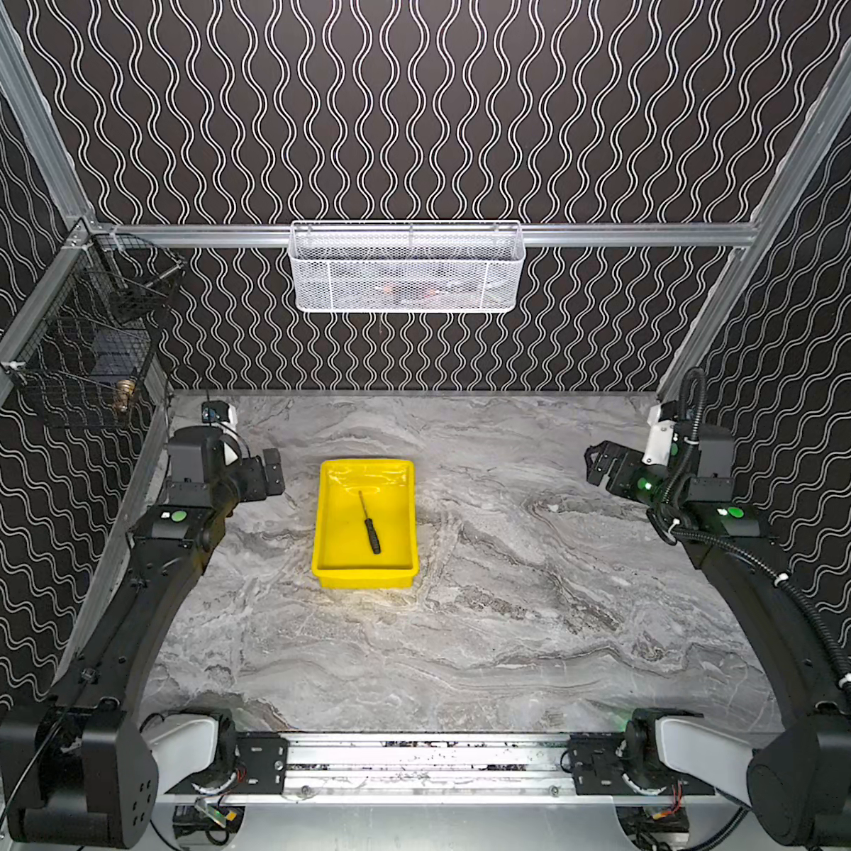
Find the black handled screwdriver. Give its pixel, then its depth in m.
(375, 547), 0.964 m
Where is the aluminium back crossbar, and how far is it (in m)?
(144, 235), 0.938 m
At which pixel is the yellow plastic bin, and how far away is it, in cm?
(343, 557), 95.9 cm
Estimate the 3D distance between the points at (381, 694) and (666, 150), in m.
0.99
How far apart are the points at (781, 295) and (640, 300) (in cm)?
24.1
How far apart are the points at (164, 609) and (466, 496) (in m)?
0.67
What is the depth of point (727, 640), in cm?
87.7
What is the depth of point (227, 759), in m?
0.68
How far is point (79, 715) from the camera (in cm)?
41.2
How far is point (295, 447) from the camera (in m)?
1.13
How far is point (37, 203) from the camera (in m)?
0.84
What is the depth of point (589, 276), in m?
1.04
